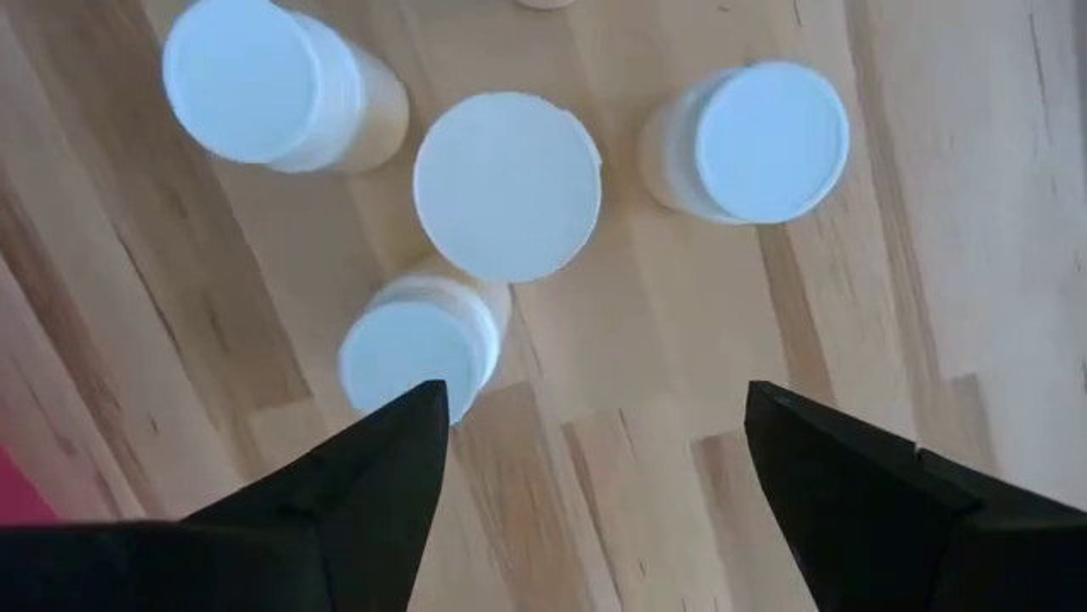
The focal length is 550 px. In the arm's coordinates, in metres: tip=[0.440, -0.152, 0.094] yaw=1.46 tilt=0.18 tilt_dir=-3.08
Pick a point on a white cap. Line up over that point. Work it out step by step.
White cap: pixel (506, 164)
Going straight down, the gripper lands at: (590, 309)
Gap right in the picture ~ -0.022 m
Gap up in the picture ~ 0.048 m
Picture right, in the arm's axes = (cos(yaw), sin(yaw)) = (cos(1.46), sin(1.46)) = (0.111, 0.994)
Picture up, in the arm's axes = (-sin(yaw), cos(yaw)) = (-0.994, 0.111)
Move = gap right * picture right + gap up * picture up = -0.022 * (0.111, 0.994) + 0.048 * (-0.994, 0.111) = (-0.050, -0.017) m
Goal = tip + move = (0.440, -0.152) + (-0.050, -0.017) = (0.390, -0.169) m
Distance to move = sqrt((-0.050)**2 + (-0.017)**2) = 0.053 m
Lined up before moving (within 0.02 m)? 0.053 >= 0.02, so no
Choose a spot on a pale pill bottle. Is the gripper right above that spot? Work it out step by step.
Pale pill bottle: pixel (428, 332)
Going straight down, the gripper lands at: (590, 309)
Gap right in the picture ~ -0.042 m
Gap up in the picture ~ 0.007 m (as if seen from straight overhead; perspective puts the point's pixel below the landing spot)
Picture right, in the arm's axes = (cos(yaw), sin(yaw)) = (cos(1.46), sin(1.46)) = (0.111, 0.994)
Picture up, in the arm's axes = (-sin(yaw), cos(yaw)) = (-0.994, 0.111)
Move = gap right * picture right + gap up * picture up = -0.042 * (0.111, 0.994) + 0.007 * (-0.994, 0.111) = (-0.012, -0.041) m
Goal = tip + move = (0.440, -0.152) + (-0.012, -0.041) = (0.428, -0.193) m
Distance to move = sqrt((-0.012)**2 + (-0.041)**2) = 0.043 m
Lined up (within 0.02 m)? 0.043 >= 0.02, so no
